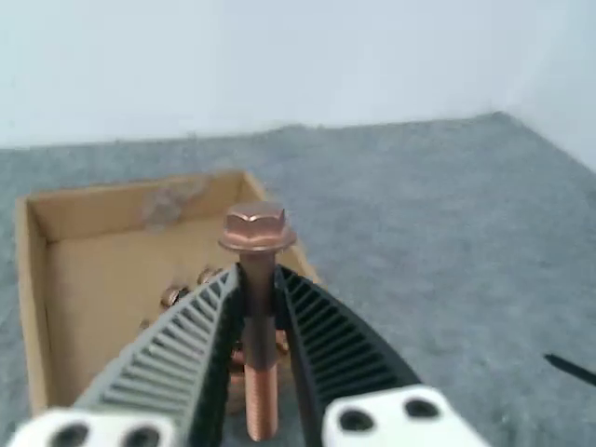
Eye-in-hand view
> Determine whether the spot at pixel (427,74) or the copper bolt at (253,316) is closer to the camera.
copper bolt at (253,316)
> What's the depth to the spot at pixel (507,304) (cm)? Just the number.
36.0
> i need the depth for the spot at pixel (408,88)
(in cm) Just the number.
55.8
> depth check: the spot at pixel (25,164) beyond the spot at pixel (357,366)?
Yes.
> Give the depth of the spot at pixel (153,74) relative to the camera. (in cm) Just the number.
40.3
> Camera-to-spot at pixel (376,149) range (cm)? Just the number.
52.1
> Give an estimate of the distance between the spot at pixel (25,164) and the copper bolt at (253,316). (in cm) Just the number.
34.4
